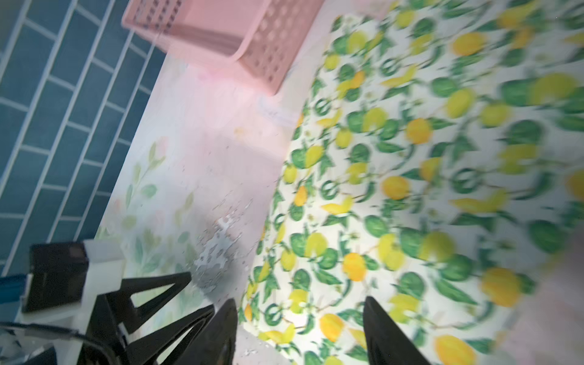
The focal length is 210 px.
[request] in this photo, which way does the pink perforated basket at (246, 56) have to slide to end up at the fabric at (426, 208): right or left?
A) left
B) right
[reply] B
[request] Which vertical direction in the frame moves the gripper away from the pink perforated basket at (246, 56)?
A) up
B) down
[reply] B
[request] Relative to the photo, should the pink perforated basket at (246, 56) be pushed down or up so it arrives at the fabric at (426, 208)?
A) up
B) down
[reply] B
